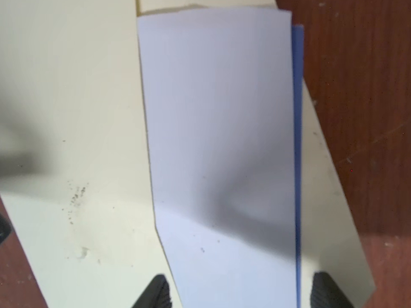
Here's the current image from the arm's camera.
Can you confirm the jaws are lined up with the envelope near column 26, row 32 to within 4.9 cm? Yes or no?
no

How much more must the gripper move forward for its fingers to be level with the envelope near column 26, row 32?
4.8 cm

